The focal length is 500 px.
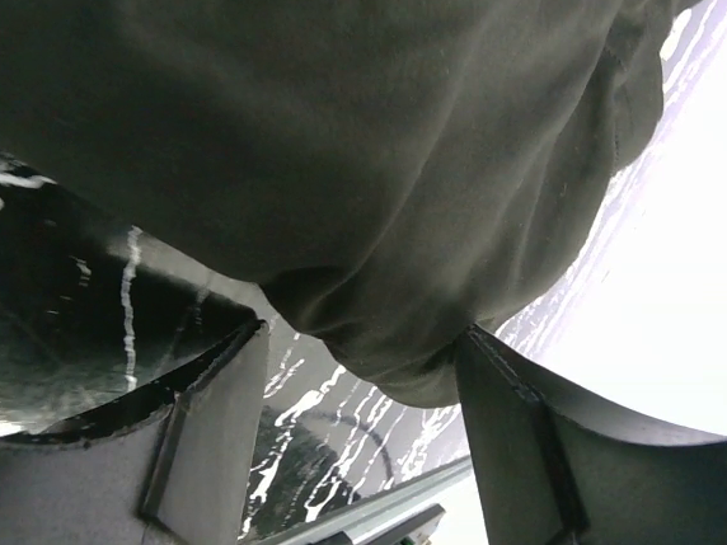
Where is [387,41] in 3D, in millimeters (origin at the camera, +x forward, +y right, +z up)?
(80, 4, 38)

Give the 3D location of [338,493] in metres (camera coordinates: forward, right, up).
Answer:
(0.271, -0.013, -0.121)

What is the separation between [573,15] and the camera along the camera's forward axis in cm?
11.6

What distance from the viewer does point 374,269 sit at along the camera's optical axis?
11.2cm

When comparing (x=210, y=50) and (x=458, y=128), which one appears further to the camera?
(x=458, y=128)

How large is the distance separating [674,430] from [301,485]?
0.636 feet

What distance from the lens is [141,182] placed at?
0.080 m

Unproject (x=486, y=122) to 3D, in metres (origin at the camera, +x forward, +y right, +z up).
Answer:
(0.114, 0.028, 0.035)

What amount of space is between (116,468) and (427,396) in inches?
4.43

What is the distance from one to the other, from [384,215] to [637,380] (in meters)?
0.595

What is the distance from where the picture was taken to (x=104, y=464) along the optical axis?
0.061 metres

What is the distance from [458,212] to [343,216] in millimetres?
37

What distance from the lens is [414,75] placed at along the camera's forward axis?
0.086 metres

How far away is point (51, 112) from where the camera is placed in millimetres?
68

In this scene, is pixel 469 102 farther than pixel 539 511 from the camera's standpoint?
Yes

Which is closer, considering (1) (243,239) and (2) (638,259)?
(1) (243,239)

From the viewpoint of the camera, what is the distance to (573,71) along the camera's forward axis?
0.417ft

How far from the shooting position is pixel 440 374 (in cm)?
15.4

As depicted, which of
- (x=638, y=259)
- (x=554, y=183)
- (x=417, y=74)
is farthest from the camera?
(x=638, y=259)

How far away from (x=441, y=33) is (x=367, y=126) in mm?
20

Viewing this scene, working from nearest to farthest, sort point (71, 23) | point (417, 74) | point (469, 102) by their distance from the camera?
point (71, 23) → point (417, 74) → point (469, 102)

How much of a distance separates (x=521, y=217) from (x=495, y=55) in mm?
51

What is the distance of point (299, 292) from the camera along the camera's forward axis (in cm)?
10.8
